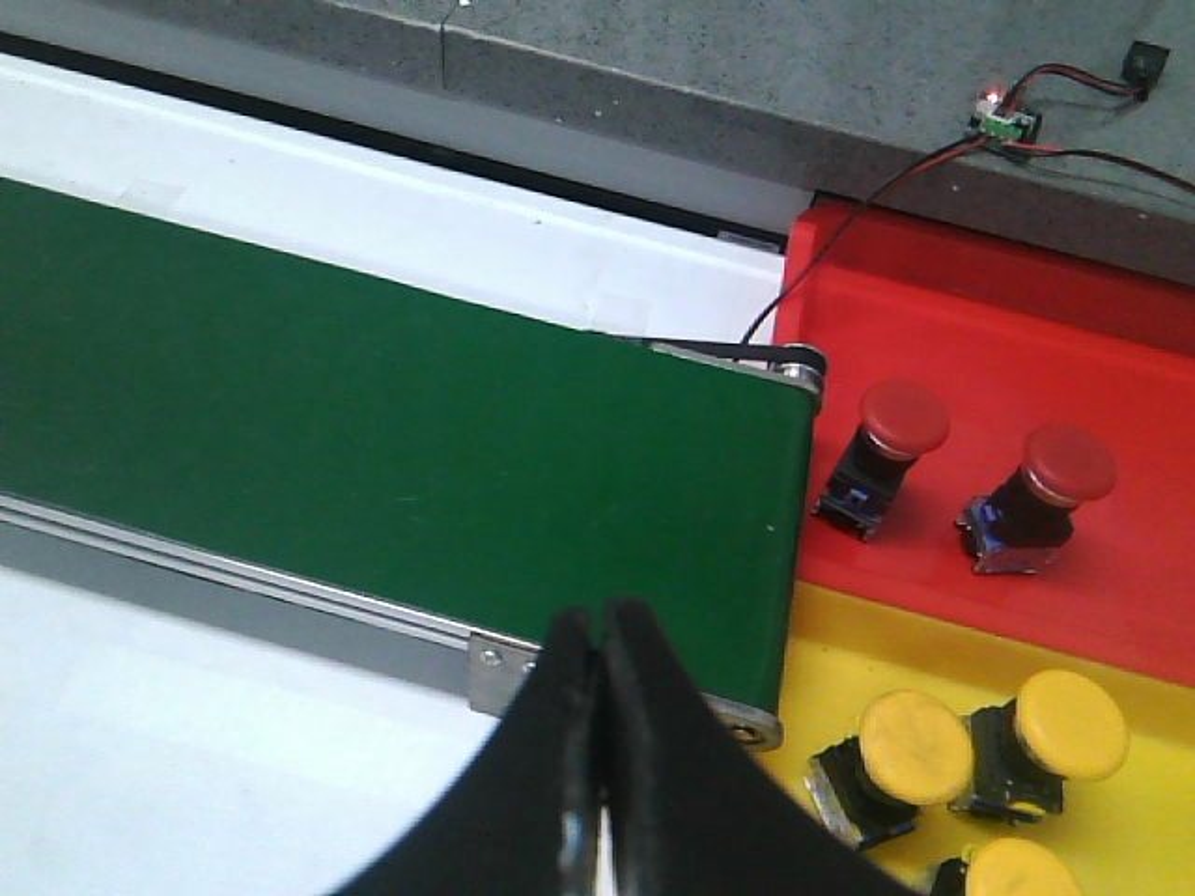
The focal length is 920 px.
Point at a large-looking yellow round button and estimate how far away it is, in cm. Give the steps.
Location: (915, 745)
Opposite edges: (915, 691), (915, 803)
Apparent size = 803 - 691 = 112 px
True size ~ 3.6 cm
Distance from the camera = focal length * true size / apparent size = 920 * 3.6 / 112 = 29.6 cm
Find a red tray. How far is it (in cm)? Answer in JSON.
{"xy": [915, 299], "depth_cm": 54.2}
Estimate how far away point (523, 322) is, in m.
0.407
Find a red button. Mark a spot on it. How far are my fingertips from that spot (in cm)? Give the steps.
Where the fingertips would meet: pixel (615, 678), depth ~ 11.7 cm
Red button: pixel (906, 419), depth ~ 38.8 cm
Ahead = object depth - fingertip depth = 38.8 - 11.7 = 27.1 cm
Right of the fingertips ~ 12.9 cm
Down from the fingertips ~ -3.5 cm
Total distance = sqrt(ahead**2 + right**2 + down**2) = sqrt(27.1**2 + 12.9**2 + (-3.5)**2) = 30.2 cm
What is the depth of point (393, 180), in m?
0.559
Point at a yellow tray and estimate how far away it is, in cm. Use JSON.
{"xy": [1123, 835], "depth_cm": 37.1}
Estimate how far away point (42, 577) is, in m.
0.389
